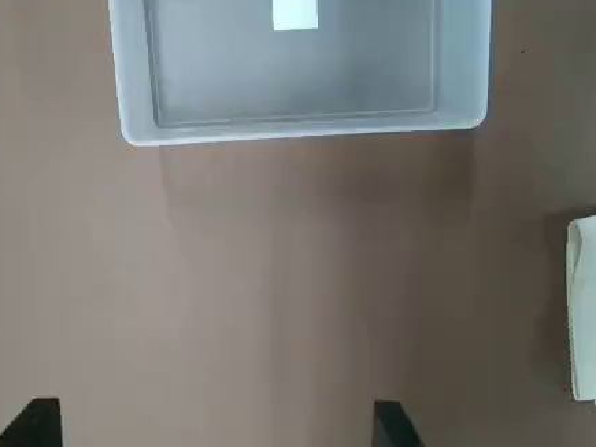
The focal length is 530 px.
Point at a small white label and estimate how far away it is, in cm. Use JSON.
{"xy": [293, 8], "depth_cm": 53.9}
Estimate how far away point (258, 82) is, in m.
0.556
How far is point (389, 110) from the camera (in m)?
0.561
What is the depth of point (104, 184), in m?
0.578
